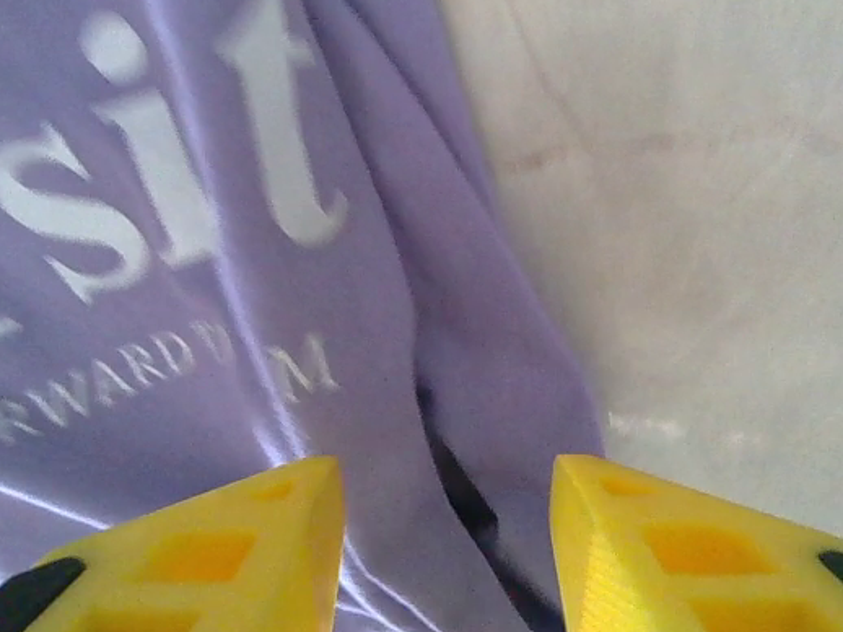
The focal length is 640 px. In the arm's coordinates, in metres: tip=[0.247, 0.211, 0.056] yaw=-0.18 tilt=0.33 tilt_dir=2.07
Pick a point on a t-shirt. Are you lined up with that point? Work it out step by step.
T-shirt: at (166, 181)
Going straight down, the gripper lands at: (483, 386)
Offset right in the image ≈ -0.063 m
Offset up in the image ≈ 0.041 m
Image right, in the arm's axes = (cos(yaw), sin(yaw)) = (cos(-0.18), sin(-0.18)) = (0.984, -0.179)
Image up, in the arm's axes = (-sin(yaw), cos(yaw)) = (0.179, 0.984)
Move = offset right × image right + offset up × image up = -0.063 × (0.984, -0.179) + 0.041 × (0.179, 0.984) = (-0.055, 0.052) m
New position = tip + move = (0.247, 0.211) + (-0.055, 0.052) = (0.192, 0.263) m
Length of the move = √((-0.055)² + 0.052²) = 0.076 m
Lined up (within 0.02 m)? 0.076 ≥ 0.02, so no
